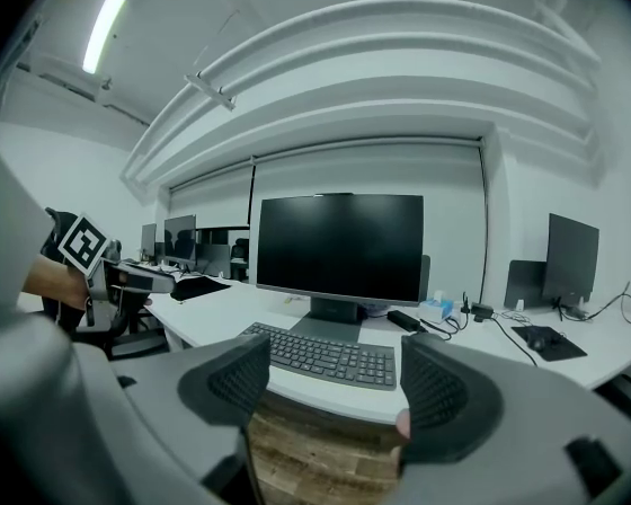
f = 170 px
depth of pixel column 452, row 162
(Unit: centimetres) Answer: 81.6 centimetres
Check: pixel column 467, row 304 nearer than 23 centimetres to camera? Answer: no
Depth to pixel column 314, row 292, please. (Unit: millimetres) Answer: 531 millimetres
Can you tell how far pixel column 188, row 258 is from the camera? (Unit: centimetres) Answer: 119.1 centimetres
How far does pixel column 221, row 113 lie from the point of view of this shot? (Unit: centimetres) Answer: 122.0 centimetres
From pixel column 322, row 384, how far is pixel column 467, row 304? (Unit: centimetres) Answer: 65.3 centimetres
